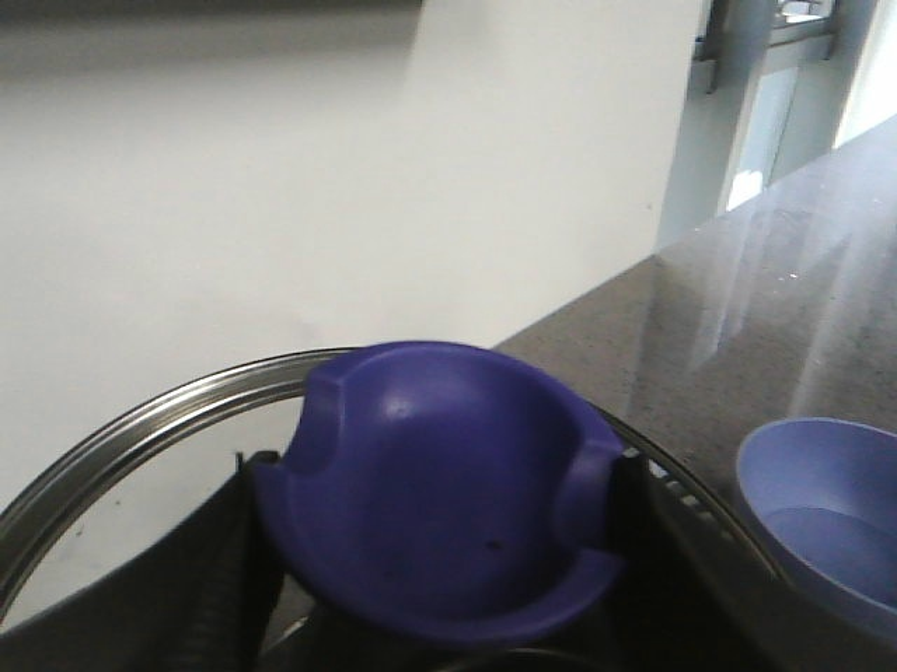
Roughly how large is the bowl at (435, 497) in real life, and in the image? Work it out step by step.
True size ≈ 5.4 cm
Edge pixels: (298, 424), (616, 571)
Apparent size = √((616 - 298)² + (571 - 424)²) = 350 px
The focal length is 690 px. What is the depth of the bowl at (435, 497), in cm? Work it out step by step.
Distance = focal length · true size / apparent size = 690 · 5.4 / 350 = 10.6 cm
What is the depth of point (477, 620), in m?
0.087
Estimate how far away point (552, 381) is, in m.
0.129
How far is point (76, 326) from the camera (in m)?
0.317
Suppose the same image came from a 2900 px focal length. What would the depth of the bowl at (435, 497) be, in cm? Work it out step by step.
Distance = focal length · true size / apparent size = 2900 · 5.4 / 350 = 44.7 cm
